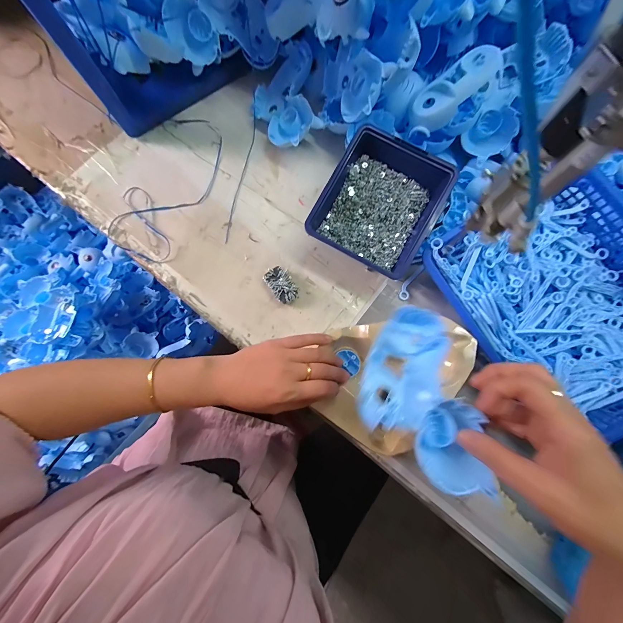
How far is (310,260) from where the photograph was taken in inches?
15.75

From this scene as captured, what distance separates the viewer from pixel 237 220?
16.08 inches

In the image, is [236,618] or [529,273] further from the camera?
[529,273]

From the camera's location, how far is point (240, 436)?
17.18 inches

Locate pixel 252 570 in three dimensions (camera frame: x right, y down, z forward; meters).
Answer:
(-0.044, 0.197, 0.206)

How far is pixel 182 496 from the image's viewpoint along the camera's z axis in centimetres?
22.3

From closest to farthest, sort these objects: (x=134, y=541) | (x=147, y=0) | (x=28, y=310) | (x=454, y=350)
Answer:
(x=134, y=541)
(x=454, y=350)
(x=147, y=0)
(x=28, y=310)

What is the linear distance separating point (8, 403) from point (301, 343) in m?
0.275

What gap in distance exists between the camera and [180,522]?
199mm

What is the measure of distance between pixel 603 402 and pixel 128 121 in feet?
2.442

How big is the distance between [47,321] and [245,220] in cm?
50.1

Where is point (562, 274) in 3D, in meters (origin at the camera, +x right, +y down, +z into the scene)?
(0.305, -0.045, 0.329)

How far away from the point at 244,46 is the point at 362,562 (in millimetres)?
1459

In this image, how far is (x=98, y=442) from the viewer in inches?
25.92

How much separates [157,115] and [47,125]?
0.192 m

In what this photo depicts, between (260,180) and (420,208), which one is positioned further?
(260,180)

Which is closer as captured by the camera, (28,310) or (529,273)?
(529,273)

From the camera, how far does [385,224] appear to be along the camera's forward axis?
383mm

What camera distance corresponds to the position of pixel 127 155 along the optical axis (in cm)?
42.9

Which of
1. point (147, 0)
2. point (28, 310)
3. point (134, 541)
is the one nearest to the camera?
point (134, 541)

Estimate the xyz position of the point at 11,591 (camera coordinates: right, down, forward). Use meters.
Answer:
(-0.162, 0.151, 0.146)

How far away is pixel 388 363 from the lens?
273 millimetres

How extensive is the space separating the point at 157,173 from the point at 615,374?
2.209 ft
